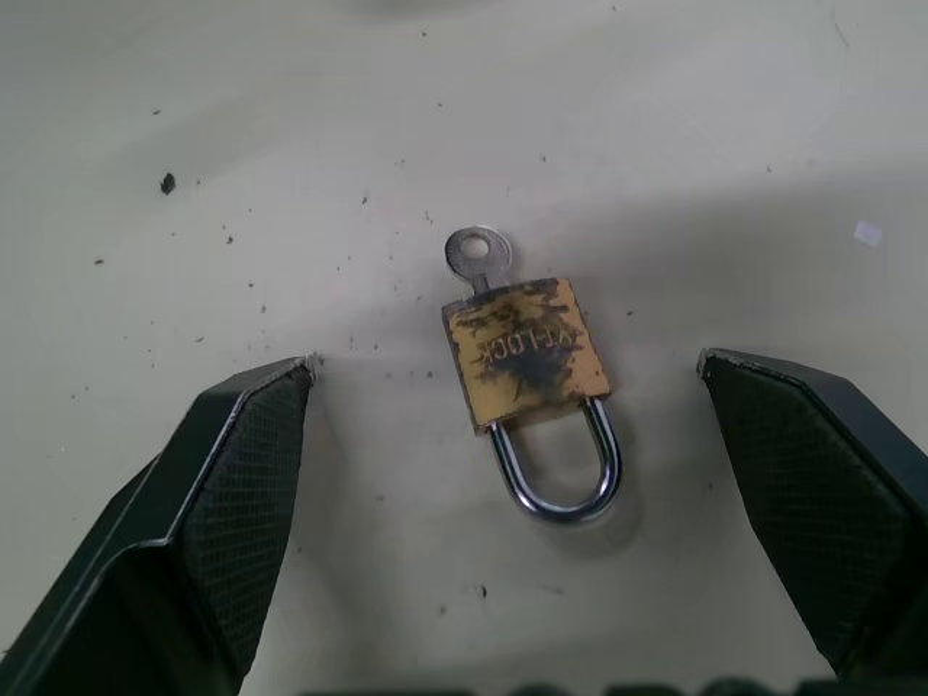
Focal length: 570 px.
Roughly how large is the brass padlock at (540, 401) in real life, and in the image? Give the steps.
Actual size ≈ 5.6 cm
Endpoints: (490, 228), (575, 521)
Apparent size = √((575 - 490)² + (521 - 228)²) = 305 px
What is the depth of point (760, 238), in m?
0.11
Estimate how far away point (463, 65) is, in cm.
12.6
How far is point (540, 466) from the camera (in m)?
0.10
